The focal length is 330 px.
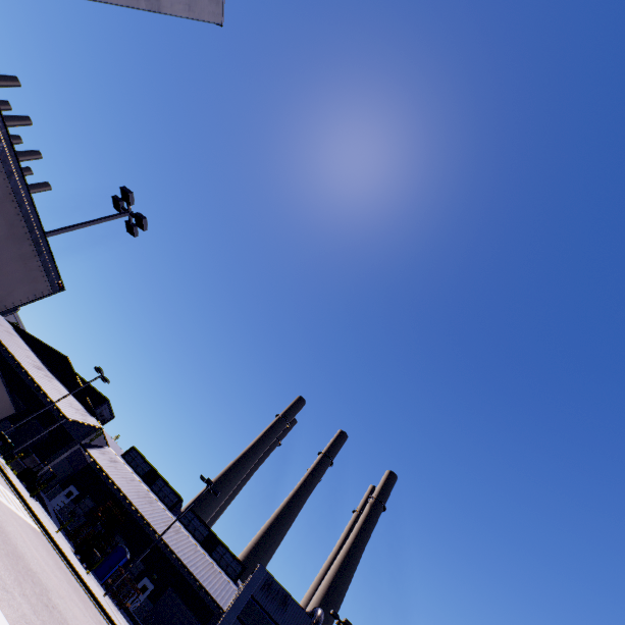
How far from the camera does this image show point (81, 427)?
39.5 metres

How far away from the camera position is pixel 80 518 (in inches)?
1513

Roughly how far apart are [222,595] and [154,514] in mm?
11300

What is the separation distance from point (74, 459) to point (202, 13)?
46.7 meters

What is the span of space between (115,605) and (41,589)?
2498 centimetres

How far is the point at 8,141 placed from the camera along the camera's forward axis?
4.84m

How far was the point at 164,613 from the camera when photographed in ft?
115

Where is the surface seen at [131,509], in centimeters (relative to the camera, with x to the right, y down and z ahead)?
(-2223, 2404, 4021)

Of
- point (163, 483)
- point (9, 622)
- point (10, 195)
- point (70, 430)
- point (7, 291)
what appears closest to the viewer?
point (10, 195)

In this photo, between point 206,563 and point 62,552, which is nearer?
point 62,552

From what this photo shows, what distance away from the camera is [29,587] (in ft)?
35.7

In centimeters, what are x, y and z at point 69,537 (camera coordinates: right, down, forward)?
(-2455, 2275, 3325)

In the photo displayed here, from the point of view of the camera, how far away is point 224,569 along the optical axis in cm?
4107

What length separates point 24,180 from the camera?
17.3 feet

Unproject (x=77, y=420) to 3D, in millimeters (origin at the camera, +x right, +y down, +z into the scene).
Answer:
(-25790, 11852, 35961)

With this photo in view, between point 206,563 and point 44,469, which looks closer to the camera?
point 44,469

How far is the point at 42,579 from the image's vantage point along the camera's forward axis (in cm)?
1321

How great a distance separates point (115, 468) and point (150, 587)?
13288mm

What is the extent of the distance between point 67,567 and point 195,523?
25468 mm

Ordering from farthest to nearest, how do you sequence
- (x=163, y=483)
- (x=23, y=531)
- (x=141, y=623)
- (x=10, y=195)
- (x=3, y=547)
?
(x=163, y=483) > (x=141, y=623) > (x=23, y=531) > (x=3, y=547) > (x=10, y=195)

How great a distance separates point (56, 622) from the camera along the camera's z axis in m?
10.9

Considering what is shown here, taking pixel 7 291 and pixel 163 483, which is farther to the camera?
pixel 163 483

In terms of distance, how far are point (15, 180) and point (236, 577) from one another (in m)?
49.9
